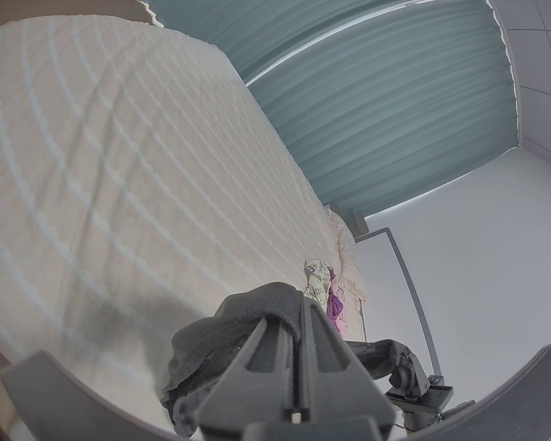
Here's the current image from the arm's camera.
What distance separates the point at (417, 209) from the camera (centimetres)? 153.7 cm.
Which one is less deep in the scene, the point at (381, 91) or the point at (221, 135)? The point at (221, 135).
distance camera the point at (163, 171)
(Unit: centimetres) 36.4 cm.
Which is closer: the point at (319, 194), the point at (413, 60)? The point at (413, 60).
From the camera, how far is the point at (435, 273) (centimetres)? 104.9 cm.
Measure the straight-line distance from the point at (163, 171) to the point at (435, 273). (Unit: centimetres) 167.2 cm.
